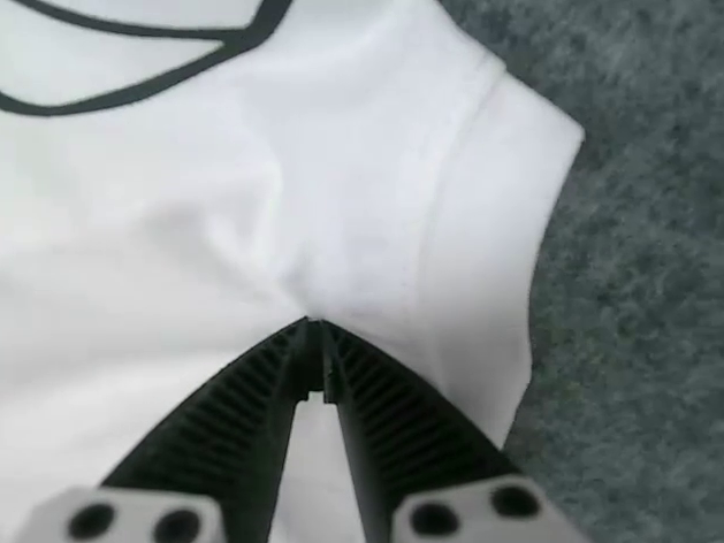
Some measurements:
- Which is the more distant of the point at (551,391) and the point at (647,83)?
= point at (551,391)
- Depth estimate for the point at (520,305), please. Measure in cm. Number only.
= 12.0
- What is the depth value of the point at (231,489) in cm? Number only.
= 8.2
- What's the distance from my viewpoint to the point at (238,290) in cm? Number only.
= 12.3
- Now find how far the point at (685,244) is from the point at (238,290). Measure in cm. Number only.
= 10.0
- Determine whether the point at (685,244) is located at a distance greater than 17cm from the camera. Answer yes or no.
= No
